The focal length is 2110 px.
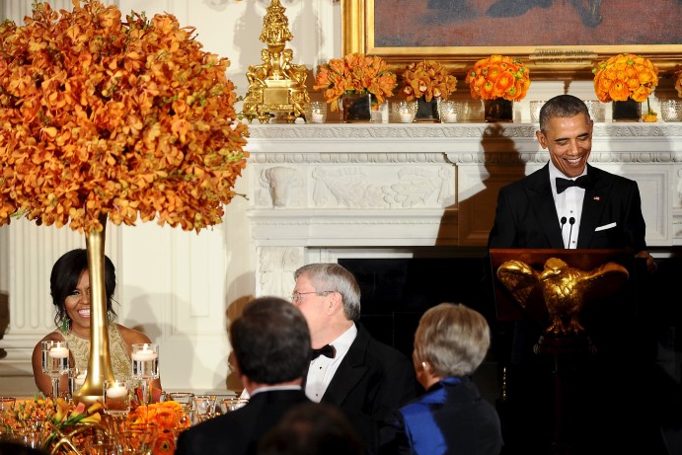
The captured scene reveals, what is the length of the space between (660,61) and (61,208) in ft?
18.4

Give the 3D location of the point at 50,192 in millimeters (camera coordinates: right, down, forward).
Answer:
(-785, -93, 5700)

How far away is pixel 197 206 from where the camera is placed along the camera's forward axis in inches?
233

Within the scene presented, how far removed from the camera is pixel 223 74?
601 centimetres

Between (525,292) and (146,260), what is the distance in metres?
4.72

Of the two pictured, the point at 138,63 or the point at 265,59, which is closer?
the point at 138,63

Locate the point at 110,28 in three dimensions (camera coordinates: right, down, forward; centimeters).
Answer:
(-64, -55, 579)

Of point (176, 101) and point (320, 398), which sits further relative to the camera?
point (320, 398)

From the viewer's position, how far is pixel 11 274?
11.4 meters

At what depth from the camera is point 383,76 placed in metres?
10.2

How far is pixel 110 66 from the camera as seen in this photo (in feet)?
18.7

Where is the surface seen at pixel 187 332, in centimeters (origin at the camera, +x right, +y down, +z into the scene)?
(-82, 56, 1122)

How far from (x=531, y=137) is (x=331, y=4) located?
1.54 metres

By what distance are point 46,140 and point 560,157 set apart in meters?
3.45

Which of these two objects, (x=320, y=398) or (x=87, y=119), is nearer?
(x=87, y=119)

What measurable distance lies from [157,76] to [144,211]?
38 centimetres

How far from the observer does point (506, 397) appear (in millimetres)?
10596

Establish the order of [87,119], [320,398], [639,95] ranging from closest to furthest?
[87,119] → [320,398] → [639,95]

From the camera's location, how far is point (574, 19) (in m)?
10.8

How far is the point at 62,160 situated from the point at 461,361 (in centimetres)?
122

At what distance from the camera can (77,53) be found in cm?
575

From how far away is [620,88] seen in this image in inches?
393

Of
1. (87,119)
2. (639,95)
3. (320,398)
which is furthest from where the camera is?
(639,95)
